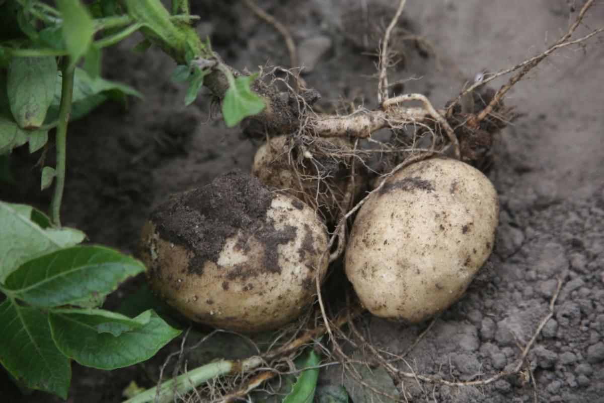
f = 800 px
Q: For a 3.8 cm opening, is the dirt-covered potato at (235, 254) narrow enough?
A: no
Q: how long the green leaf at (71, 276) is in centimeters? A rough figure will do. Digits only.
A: 6
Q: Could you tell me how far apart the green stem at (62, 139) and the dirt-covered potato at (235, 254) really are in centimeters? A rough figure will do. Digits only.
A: 10
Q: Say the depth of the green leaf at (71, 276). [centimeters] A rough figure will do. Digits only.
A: 33
